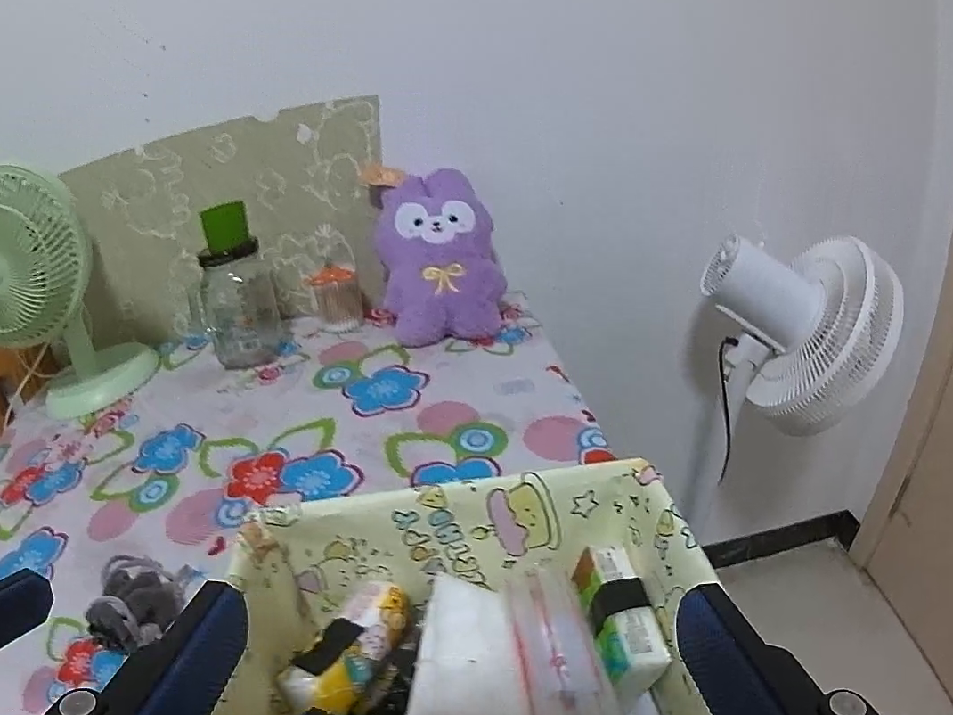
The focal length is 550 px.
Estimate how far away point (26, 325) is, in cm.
45.6
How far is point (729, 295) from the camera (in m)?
0.61
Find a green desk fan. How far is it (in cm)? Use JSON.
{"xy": [12, 252], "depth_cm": 39.8}
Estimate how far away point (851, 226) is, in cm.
71.9
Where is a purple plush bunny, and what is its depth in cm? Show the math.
Pixel: (447, 284)
Opposite edges: (385, 264), (493, 250)
Span in the image = √((493 − 385)² + (264 − 250)²) = 109 px
Actual span ≈ 12.5 cm
Distance from the camera = focal length × actual span / span in the image = 550 × 12.5 / 109 = 63.1 cm
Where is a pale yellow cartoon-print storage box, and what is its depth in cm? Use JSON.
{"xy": [298, 562], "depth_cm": 25.9}
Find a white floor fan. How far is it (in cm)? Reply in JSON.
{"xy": [818, 316], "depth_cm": 58.2}
